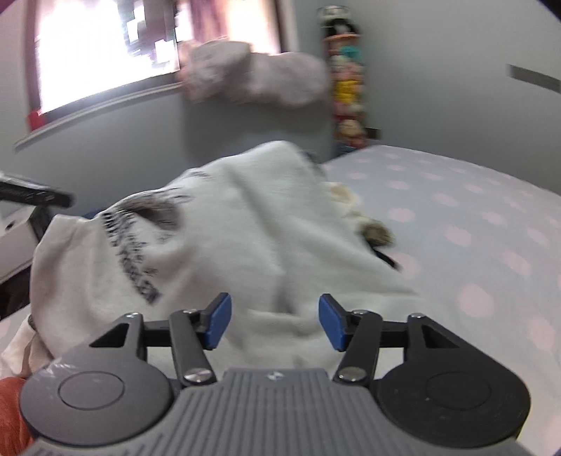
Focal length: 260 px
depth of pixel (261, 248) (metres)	0.27
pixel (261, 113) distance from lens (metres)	1.39
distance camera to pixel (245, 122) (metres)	1.36
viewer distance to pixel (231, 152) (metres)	1.38
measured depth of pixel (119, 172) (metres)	1.03
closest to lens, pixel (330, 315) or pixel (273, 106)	pixel (330, 315)
